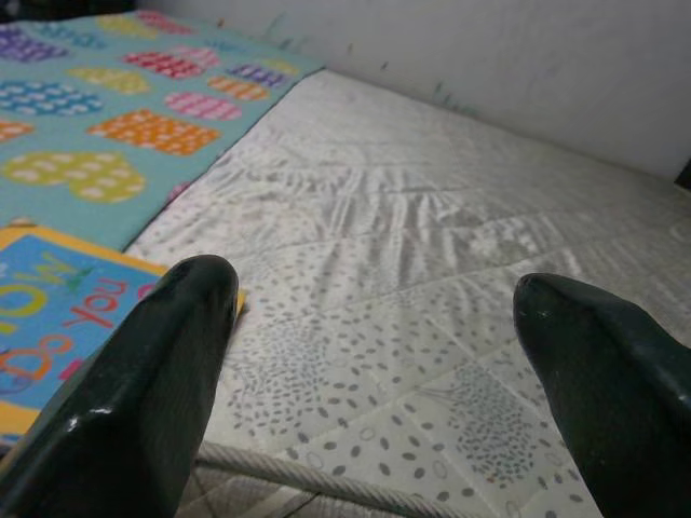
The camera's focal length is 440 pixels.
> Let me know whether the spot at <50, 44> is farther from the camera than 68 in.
no
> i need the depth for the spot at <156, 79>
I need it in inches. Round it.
Around 31 in.
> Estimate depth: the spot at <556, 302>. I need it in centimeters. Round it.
Depth: 9 cm.
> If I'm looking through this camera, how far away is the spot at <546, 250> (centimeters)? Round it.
The spot at <546, 250> sits about 63 cm away.
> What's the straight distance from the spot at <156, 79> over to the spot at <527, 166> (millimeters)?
Looks like 828 mm.
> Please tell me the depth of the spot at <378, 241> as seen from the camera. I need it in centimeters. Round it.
Estimated at 51 cm.
